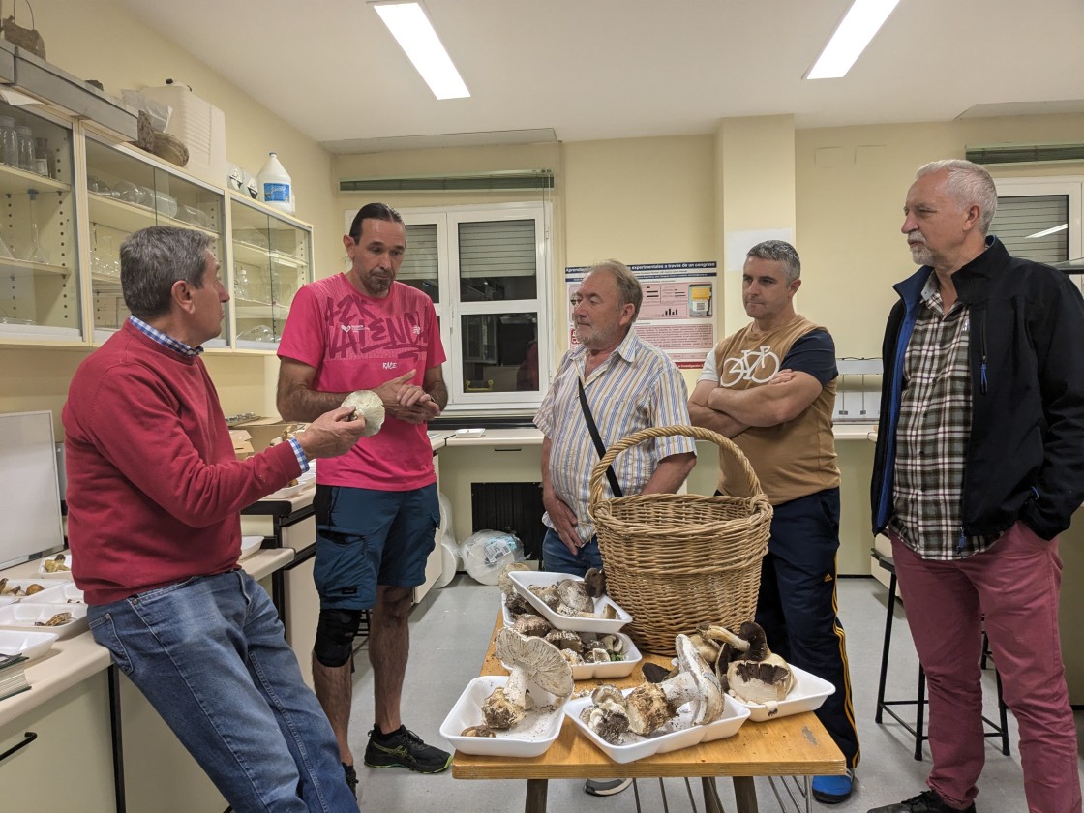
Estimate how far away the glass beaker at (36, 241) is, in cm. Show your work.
Endpoints: (30, 189), (38, 263)
True size ≈ 21.6 cm
Size in the image = √((38 - 30)² + (263 - 189)²) = 74 px
Focal length ≈ 660 px
Depth = focal length × true size / size in the image = 660 × 21.6 / 74 = 192.6 cm
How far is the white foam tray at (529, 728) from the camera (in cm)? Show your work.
Endpoints: (444, 718), (564, 718)
True size ≈ 16.9 cm
Size in the image = 564 - 444 = 120 px
Depth = focal length × true size / size in the image = 660 × 16.9 / 120 = 92.9 cm
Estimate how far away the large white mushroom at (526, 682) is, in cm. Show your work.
Endpoints: (510, 627), (510, 729)
True size ≈ 14.4 cm
Size in the image = 729 - 627 = 102 px
Depth = focal length × true size / size in the image = 660 × 14.4 / 102 = 93.2 cm
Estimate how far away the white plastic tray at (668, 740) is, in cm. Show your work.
Endpoints: (566, 716), (748, 716)
True size ≈ 24.6 cm
Size in the image = 748 - 566 = 182 px
Depth = focal length × true size / size in the image = 660 × 24.6 / 182 = 89.2 cm
